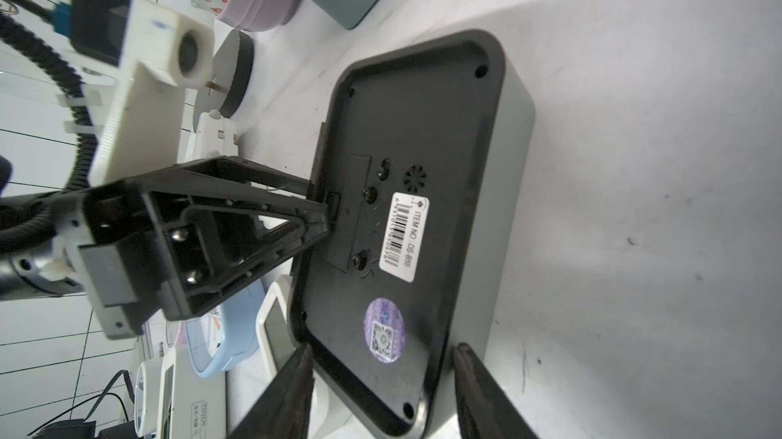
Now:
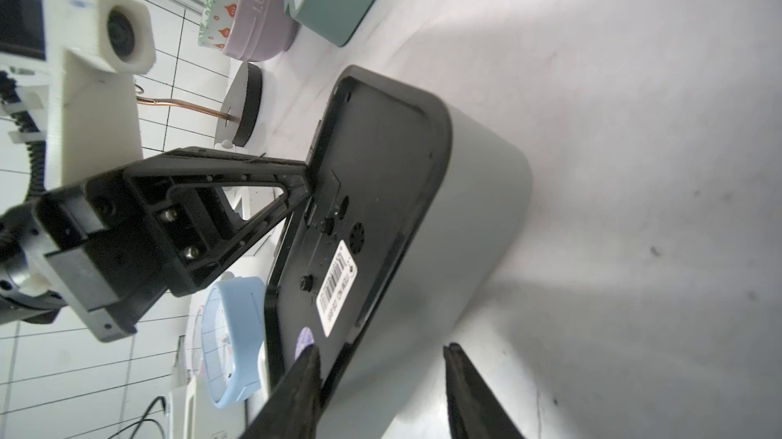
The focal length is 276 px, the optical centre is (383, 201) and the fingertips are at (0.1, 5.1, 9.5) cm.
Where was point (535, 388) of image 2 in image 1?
[522, 351]
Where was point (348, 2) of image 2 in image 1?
out of view
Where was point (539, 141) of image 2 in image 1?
[542, 143]
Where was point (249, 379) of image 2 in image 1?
[237, 349]
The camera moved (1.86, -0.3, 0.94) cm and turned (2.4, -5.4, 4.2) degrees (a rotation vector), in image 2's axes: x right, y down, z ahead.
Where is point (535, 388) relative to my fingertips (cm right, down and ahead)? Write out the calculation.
Same point in image 1: (522, 351)
Lens distortion: small
Without the rotation = (522, 351) rotated by (-2.4, 5.4, -4.2) degrees = (573, 363)
Parallax in x = 573 - 535 = 38 px
Pixels from centre = 573 - 383 = 190 px
Depth = (focal length · move right - pixels from centre · move ahead) / parallax = (276 · 1.86 - 190 · 0.94) / 38 = (513.36 - 178.6) / 38 = 334.76 / 38 = 8.8 cm
Right of the camera ≈ 4.9 cm
Down from the camera ≈ 5.6 cm
From the fingertips = (right, down, depth) - fingertips = (4.9, 5.6, 8.8) - (0.1, 5.1, 9.5) = (4.8, 0.5, -0.7) cm
Is that point where the fingertips would close? maybe
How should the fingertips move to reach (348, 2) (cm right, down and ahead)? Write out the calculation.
Same point in image 1: out of view, so can't triangulate
Estimated depth ≈ 19.5 cm
Right of the camera ≈ -2.5 cm
Down from the camera ≈ -13.2 cm
From the fingertips = (right, down, depth) - fingertips = (-2.5, -13.2, 19.5) - (0.1, 5.1, 9.5) = (-2.6, -18.3, 10.0) cm
Is that point where the fingertips would close? no
